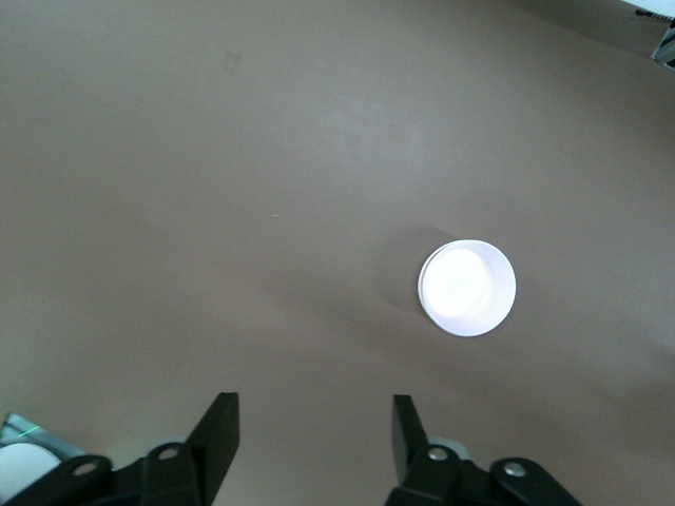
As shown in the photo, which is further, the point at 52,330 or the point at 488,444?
the point at 52,330

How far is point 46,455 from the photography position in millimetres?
635

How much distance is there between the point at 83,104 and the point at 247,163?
25.6cm

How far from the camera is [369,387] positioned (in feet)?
1.959

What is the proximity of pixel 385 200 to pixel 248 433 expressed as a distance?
1.347ft

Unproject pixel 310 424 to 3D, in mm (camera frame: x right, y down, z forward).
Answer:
(-46, 252, 615)

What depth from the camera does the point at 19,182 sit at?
61.1cm

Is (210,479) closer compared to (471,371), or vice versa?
(210,479)

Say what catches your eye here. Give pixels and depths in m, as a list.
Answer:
- pale round bowl (466,288): 0.550 m

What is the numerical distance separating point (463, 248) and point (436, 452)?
451 millimetres

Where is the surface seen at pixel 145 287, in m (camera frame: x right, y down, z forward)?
(-0.295, 0.045, 0.613)

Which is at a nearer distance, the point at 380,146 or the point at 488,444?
the point at 380,146

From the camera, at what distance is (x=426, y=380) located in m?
0.586

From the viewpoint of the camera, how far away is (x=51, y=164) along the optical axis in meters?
0.601

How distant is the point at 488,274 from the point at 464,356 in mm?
126

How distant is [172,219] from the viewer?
1.946 ft

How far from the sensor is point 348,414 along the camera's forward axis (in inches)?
23.87

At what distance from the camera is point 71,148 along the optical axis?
594 mm
